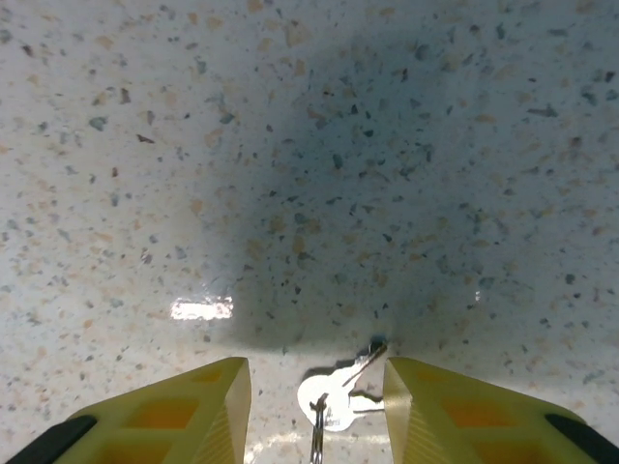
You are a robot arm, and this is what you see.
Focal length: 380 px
Question: What's the fingertip-to-target distance if the target is the key at <336, 398>? Reply in plain English.
Answer: 0.017 m away.

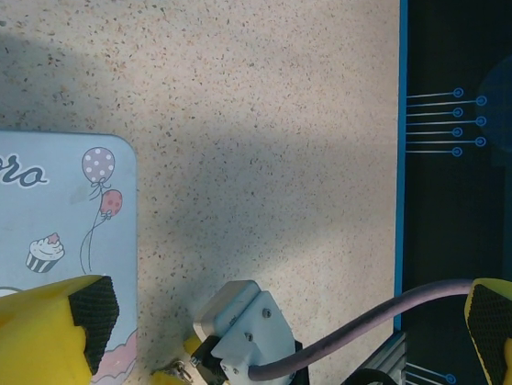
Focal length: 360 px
Question: What's the fingertip-to-target distance if the target is the tin at <54, 210>? Reply in plain English.
Answer: 0.119 m away.

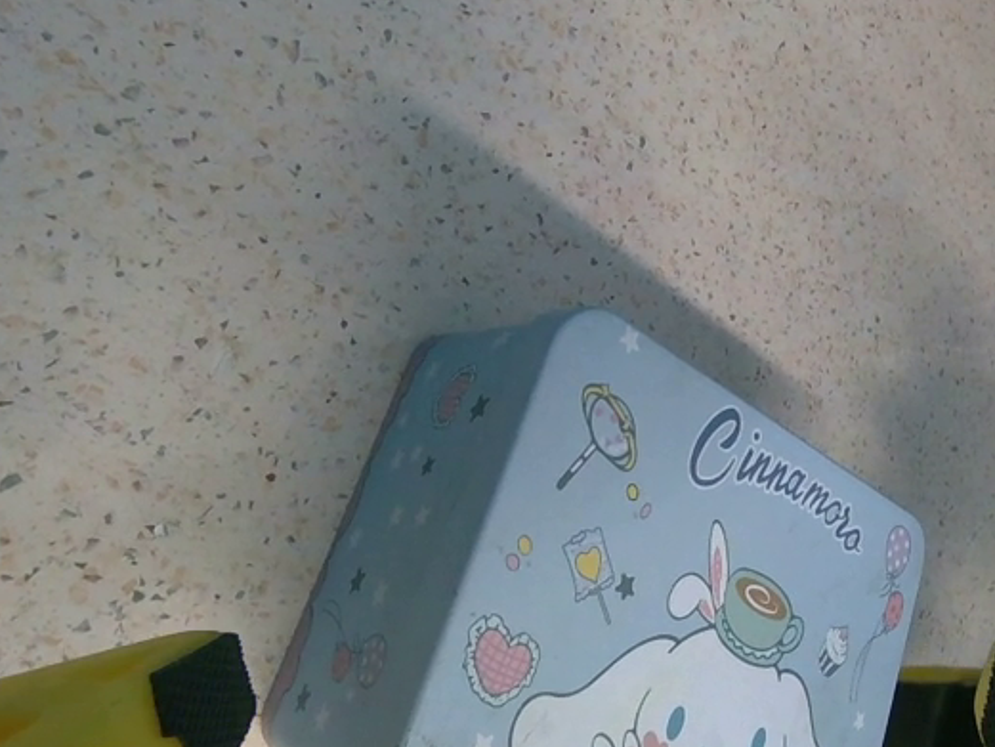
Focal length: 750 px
Question: What's the fingertip-to-target distance if the target is the pastel tin at <617, 574>? Reply in plain English.
Answer: 0.077 m away.

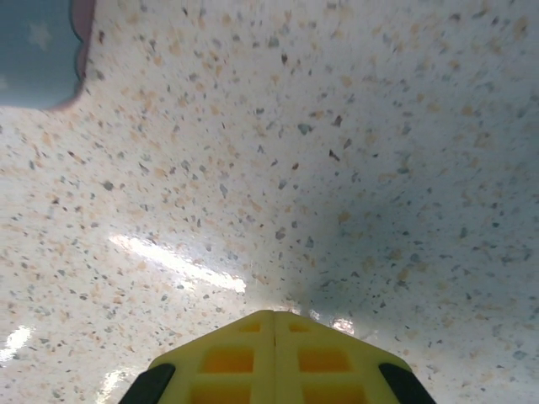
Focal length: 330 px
Question: What's the fingertip-to-target distance if the target is the tin at <39, 50>? Reply in plain English.
Answer: 0.100 m away.

